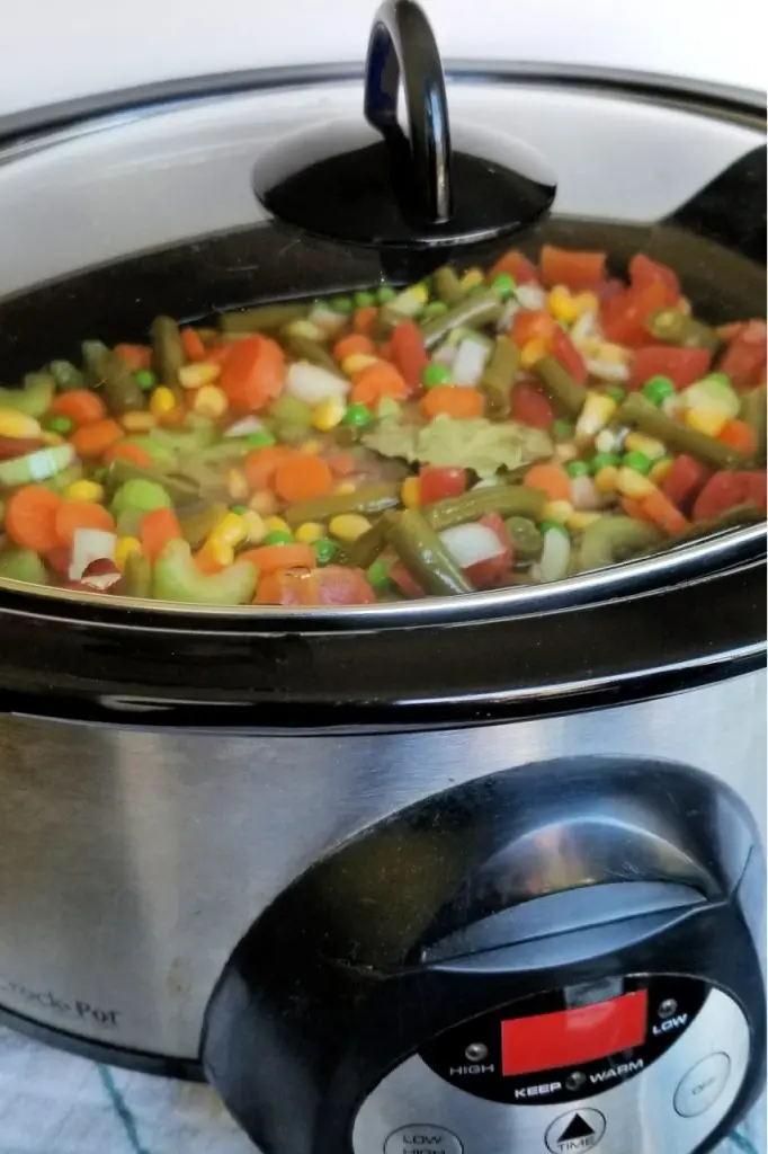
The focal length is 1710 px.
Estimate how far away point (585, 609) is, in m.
0.402
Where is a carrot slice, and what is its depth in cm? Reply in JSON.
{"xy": [252, 374], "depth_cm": 51.7}
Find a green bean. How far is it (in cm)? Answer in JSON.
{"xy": [676, 433], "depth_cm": 48.9}
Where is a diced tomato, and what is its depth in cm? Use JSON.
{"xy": [668, 365], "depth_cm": 52.0}
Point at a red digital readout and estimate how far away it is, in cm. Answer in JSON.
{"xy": [573, 1035], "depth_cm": 43.2}
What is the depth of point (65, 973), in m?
0.465
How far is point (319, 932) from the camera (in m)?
0.426
